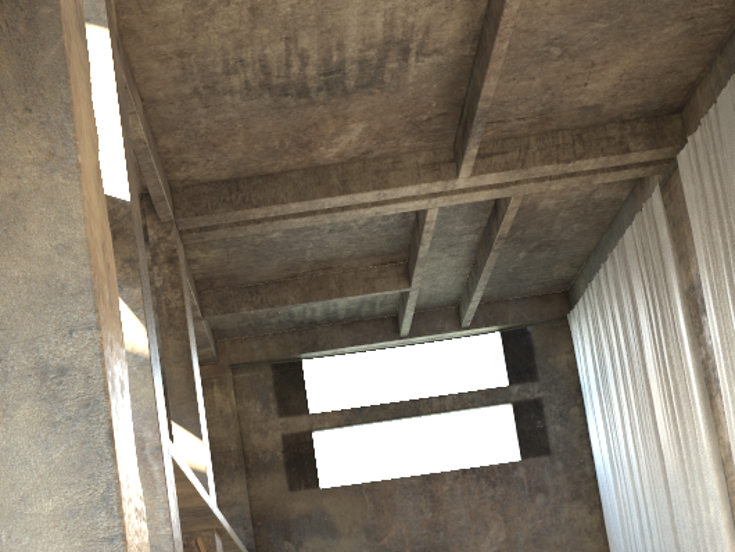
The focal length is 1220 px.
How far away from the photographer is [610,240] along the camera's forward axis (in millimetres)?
25166

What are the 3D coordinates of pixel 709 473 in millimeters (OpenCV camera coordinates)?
(5540, 3201, 20001)

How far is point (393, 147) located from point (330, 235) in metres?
3.62

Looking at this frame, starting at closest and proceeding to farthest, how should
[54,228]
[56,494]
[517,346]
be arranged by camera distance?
[56,494] → [54,228] → [517,346]

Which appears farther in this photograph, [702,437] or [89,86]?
[702,437]

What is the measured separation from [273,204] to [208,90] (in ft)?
10.4

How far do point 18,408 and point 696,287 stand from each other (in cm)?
1727

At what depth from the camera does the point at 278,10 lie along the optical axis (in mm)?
15478

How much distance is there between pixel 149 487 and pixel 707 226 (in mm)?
10945

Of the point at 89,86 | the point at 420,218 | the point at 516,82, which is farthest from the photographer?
the point at 420,218

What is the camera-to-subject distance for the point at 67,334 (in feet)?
14.8

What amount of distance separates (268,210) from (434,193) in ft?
9.13

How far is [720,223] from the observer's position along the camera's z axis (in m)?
18.6

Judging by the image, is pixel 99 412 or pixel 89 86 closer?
pixel 99 412

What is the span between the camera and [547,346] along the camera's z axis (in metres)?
29.1

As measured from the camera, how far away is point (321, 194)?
1990 centimetres

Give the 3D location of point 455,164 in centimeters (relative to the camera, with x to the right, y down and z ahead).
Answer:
(137, -170, 2012)

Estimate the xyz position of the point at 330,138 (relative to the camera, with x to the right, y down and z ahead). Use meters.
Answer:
(-0.58, -2.03, 19.12)

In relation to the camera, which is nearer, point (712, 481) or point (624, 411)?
point (712, 481)

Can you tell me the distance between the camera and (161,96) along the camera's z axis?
17.0 metres

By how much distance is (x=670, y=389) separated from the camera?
71.1 feet

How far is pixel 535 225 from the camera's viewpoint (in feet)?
80.2

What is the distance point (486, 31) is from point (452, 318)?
13.0 meters
